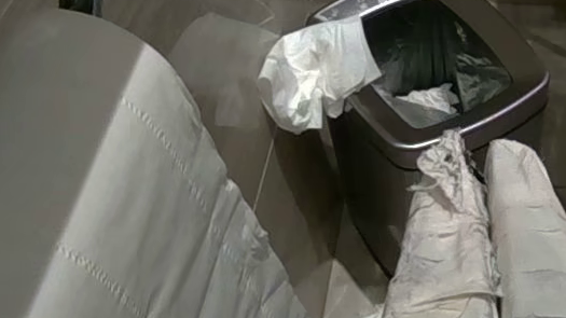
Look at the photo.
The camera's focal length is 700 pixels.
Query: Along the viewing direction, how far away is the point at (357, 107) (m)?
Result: About 0.622 m.
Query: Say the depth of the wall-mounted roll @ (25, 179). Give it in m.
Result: That's 0.198 m.
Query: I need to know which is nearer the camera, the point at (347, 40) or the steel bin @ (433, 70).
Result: The point at (347, 40) is closest.
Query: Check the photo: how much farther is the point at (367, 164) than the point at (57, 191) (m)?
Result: I'd say 0.451 m.
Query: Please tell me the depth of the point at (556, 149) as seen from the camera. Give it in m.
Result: About 0.936 m from the camera.
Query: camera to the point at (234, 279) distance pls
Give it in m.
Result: The depth is 0.289 m.
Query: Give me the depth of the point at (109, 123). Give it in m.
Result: The point at (109, 123) sits about 0.215 m away.
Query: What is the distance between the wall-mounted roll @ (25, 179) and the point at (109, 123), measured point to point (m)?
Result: 0.029 m
